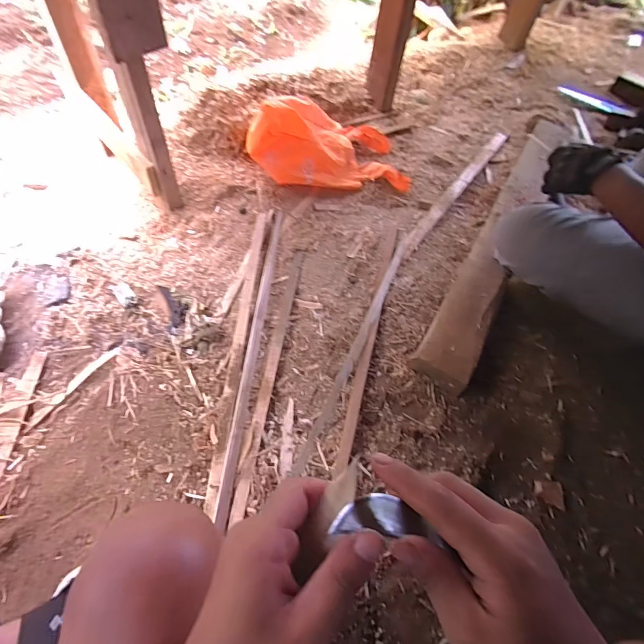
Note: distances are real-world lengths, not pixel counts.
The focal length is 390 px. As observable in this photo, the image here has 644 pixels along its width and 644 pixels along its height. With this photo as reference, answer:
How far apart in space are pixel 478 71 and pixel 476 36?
0.37 meters

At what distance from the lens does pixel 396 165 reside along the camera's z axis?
132.5cm

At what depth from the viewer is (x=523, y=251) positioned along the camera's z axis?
35.21 inches

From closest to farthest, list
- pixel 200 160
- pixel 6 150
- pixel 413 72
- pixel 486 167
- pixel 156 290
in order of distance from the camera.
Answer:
pixel 156 290 < pixel 200 160 < pixel 486 167 < pixel 413 72 < pixel 6 150

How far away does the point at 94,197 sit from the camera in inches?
59.40

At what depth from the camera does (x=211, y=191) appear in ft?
3.77

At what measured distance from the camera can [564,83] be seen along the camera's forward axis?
165.9 cm

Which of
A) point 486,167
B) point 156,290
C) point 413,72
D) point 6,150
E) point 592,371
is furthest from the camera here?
point 6,150

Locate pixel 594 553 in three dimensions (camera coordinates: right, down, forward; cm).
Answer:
(48.5, 41.3, 70.3)

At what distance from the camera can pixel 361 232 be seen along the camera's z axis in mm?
1123

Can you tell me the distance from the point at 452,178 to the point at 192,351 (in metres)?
0.98

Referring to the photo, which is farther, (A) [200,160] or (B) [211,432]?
(A) [200,160]

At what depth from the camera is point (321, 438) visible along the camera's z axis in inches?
31.03

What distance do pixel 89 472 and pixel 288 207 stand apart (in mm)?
821

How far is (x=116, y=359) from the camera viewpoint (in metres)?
0.85

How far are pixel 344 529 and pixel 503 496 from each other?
67.5 cm

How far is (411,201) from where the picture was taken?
122.6cm

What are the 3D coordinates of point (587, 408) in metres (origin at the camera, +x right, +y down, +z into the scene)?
(0.561, 0.183, 0.833)

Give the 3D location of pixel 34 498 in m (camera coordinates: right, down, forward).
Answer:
(-0.506, 0.311, 0.695)

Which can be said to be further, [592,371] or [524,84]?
[524,84]

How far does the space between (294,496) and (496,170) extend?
53.86 inches

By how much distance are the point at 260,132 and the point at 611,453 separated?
1.14m
